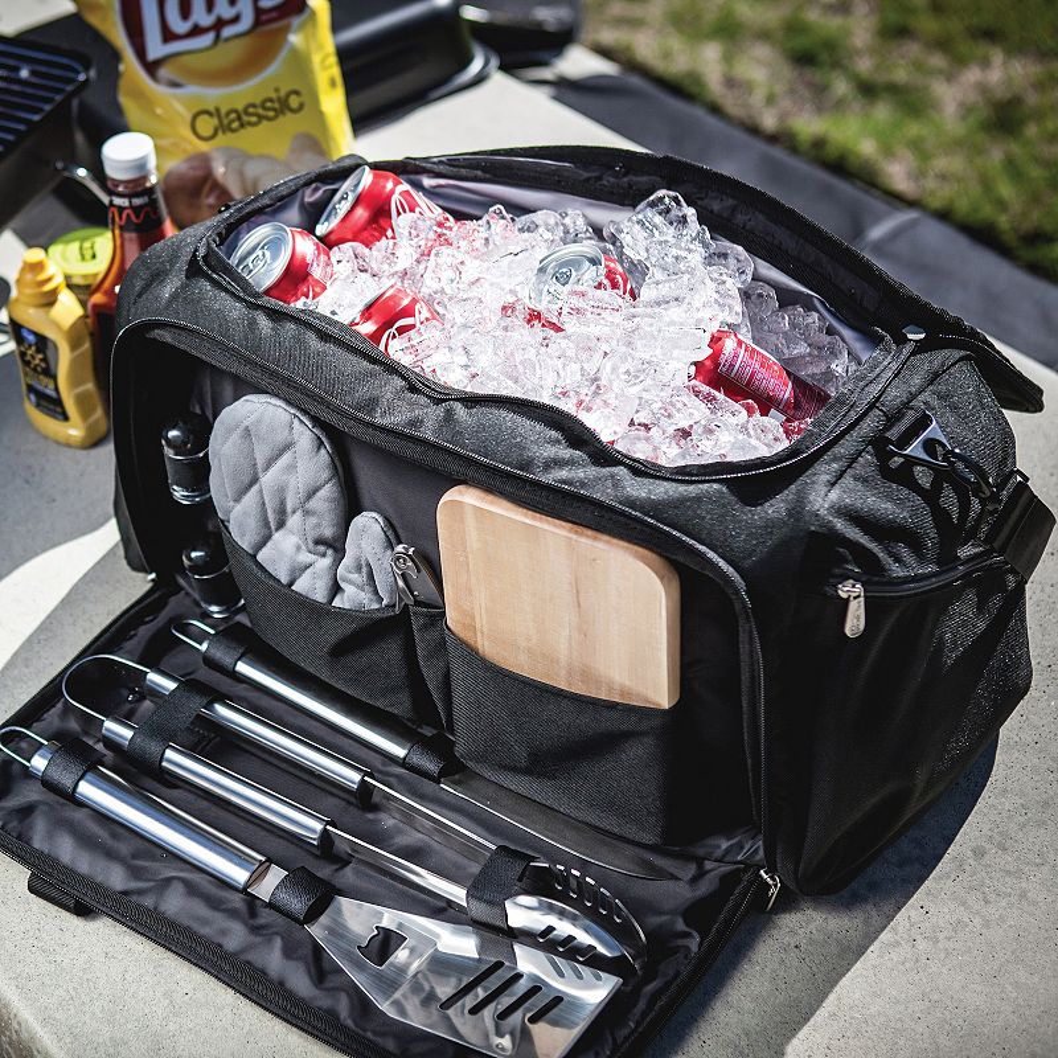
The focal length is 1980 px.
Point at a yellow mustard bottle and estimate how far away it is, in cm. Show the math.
Location: (56, 355)
Edges: (32, 249), (77, 447)
Size in the image = √((77 - 32)² + (447 - 249)²) = 203 px
Physical size ≈ 14.7 cm
Depth = focal length × physical size / size in the image = 1980 × 14.7 / 203 = 143.4 cm
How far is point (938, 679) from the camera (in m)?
1.130
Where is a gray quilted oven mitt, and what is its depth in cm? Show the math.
Location: (296, 507)
Edges: (225, 409), (376, 607)
Size in the image = √((376 - 225)² + (607 - 409)²) = 249 px
Physical size ≈ 15.3 cm
Depth = focal length × physical size / size in the image = 1980 × 15.3 / 249 = 121.7 cm
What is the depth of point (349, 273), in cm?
126.2
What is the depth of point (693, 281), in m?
1.214
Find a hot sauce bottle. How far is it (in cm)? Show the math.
Location: (126, 230)
Edges: (105, 392), (142, 132)
Size in the image = √((142 - 105)² + (392 - 132)²) = 263 px
Physical size ≈ 18.0 cm
Depth = focal length × physical size / size in the image = 1980 × 18.0 / 263 = 135.5 cm
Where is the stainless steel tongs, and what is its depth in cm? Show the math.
Location: (527, 913)
Edges: (66, 675), (642, 952)
Size in the image = √((642 - 66)² + (952 - 675)²) = 639 px
Physical size ≈ 38.8 cm
Depth = focal length × physical size / size in the image = 1980 × 38.8 / 639 = 120.2 cm
